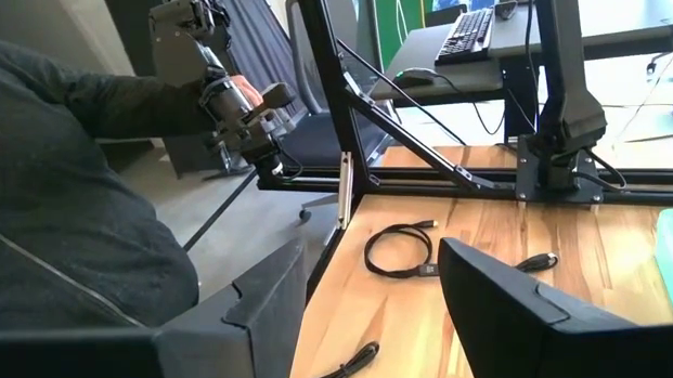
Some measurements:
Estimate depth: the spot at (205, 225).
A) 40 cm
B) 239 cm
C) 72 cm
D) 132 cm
B)
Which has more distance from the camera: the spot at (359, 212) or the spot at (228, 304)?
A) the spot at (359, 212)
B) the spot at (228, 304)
A)
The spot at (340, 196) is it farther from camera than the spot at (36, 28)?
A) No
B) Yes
A)
